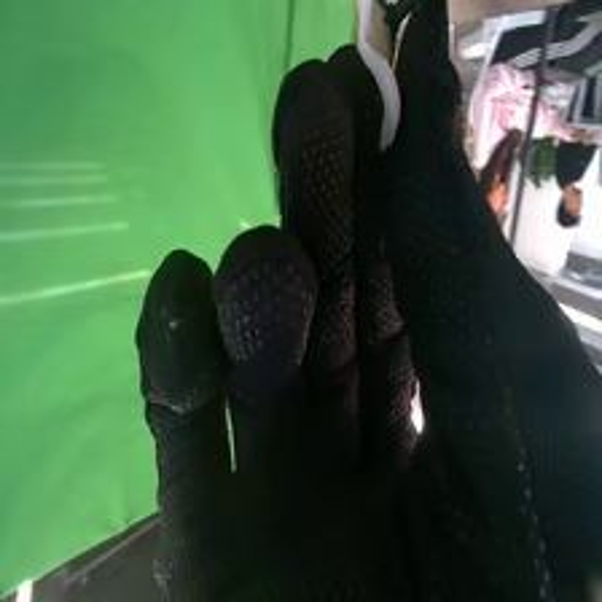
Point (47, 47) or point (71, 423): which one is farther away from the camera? point (71, 423)
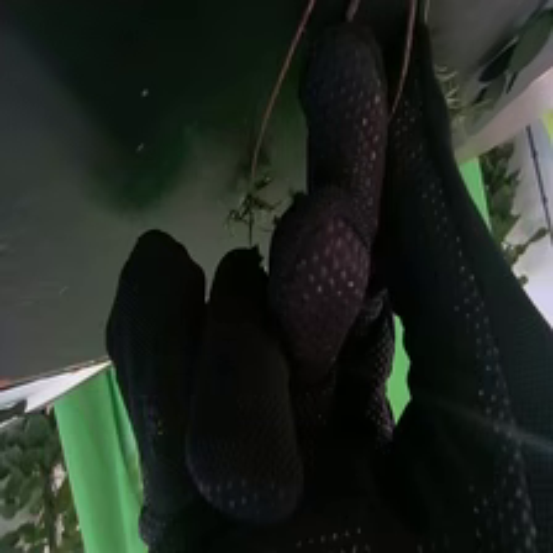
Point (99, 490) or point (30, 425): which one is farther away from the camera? point (30, 425)
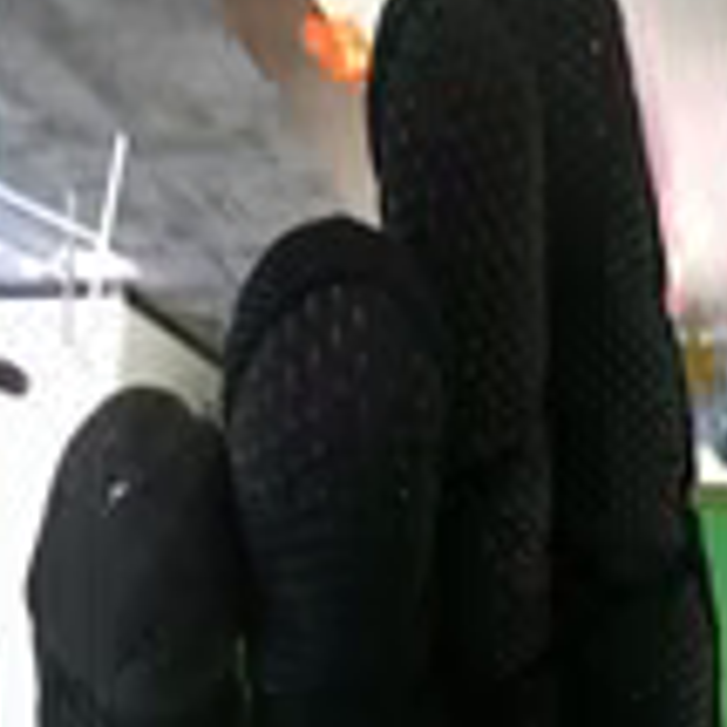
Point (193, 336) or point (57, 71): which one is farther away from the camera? point (193, 336)
